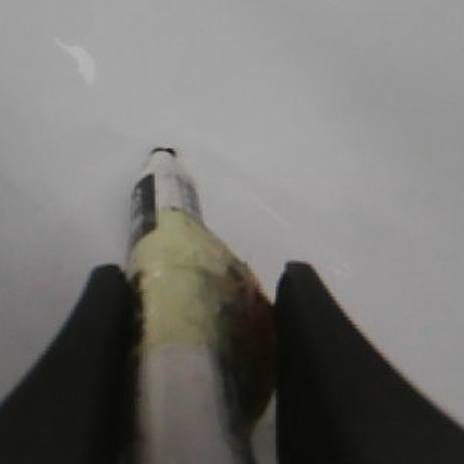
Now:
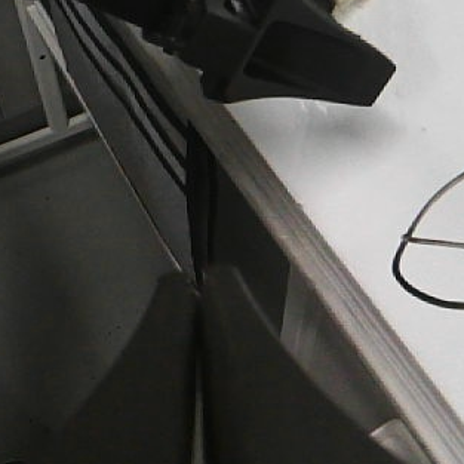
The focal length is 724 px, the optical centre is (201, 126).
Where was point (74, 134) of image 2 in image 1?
out of view
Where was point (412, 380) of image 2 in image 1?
out of view
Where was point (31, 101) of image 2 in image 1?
out of view
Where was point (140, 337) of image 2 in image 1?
on the gripper
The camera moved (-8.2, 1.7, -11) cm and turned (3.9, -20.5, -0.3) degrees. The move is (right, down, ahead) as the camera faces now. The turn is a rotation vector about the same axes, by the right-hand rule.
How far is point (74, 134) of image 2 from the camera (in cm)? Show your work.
Same point in image 1: out of view, so can't triangulate
Estimated depth ~ 150.0 cm
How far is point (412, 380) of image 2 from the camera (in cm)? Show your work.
Same point in image 1: out of view, so can't triangulate
Estimated depth ~ 30.2 cm
